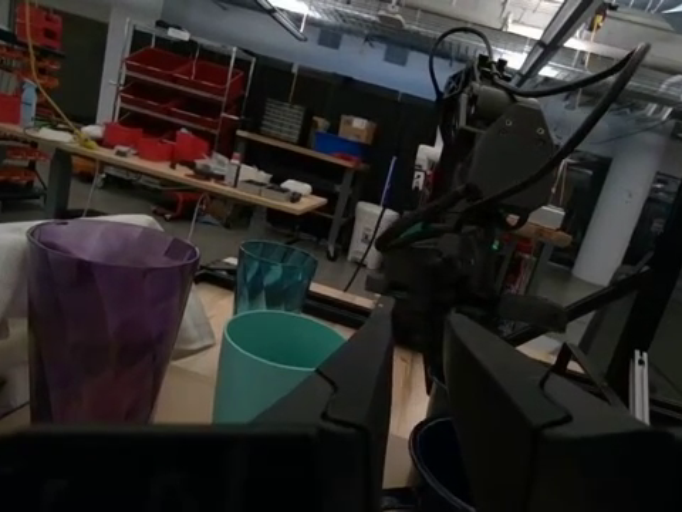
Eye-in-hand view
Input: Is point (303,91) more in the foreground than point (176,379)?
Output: Nope
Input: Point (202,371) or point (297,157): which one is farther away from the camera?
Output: Point (297,157)
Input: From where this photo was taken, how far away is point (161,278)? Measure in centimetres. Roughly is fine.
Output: 27 centimetres
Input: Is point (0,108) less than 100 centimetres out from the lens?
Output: Nope
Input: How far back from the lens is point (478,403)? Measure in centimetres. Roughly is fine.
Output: 8 centimetres
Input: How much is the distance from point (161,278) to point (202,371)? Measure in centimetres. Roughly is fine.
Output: 24 centimetres
